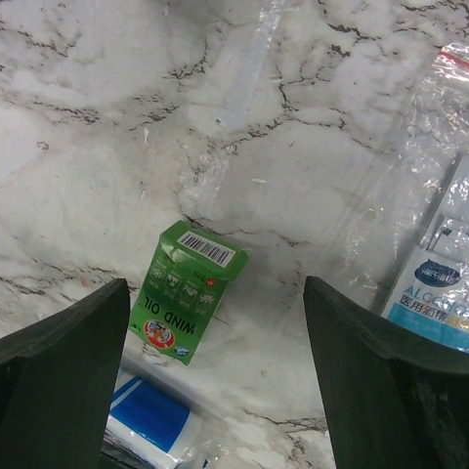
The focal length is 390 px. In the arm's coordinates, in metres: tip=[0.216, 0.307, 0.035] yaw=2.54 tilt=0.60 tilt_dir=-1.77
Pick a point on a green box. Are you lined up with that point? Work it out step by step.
Green box: at (188, 293)
Going straight down, the gripper lands at: (215, 287)
Offset right in the image ≈ -0.011 m
Offset up in the image ≈ -0.004 m
Image right, in the arm's axes = (cos(yaw), sin(yaw)) = (cos(2.54), sin(2.54)) = (-0.824, 0.566)
Image up, in the arm's axes = (-sin(yaw), cos(yaw)) = (-0.566, -0.824)
Move = offset right × image right + offset up × image up = -0.011 × (-0.824, 0.566) + (-0.004) × (-0.566, -0.824) = (0.011, -0.003) m
Goal = tip + move = (0.216, 0.307) + (0.011, -0.003) = (0.227, 0.304) m
Length of the move = √(0.011² + (-0.003)²) = 0.011 m
Lined up (within 0.02 m)? 0.011 < 0.02, so yes
